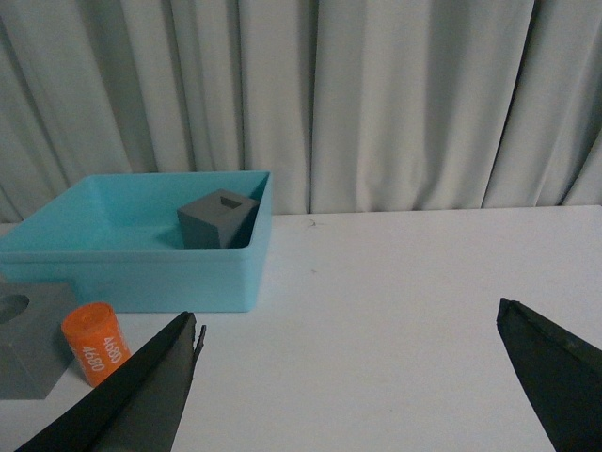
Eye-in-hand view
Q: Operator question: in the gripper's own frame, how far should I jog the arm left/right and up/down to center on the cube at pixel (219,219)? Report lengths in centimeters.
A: Shift 12 centimeters to the left and 18 centimeters down.
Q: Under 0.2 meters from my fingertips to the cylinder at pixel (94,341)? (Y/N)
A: N.
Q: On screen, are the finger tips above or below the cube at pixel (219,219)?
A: In the photo, the finger tips are below the cube at pixel (219,219).
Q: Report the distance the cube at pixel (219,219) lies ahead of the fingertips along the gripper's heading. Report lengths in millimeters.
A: 384 millimeters from the fingertips.
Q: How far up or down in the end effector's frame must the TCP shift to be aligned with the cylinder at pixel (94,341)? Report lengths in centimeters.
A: It's 20 centimeters down in the gripper's frame.
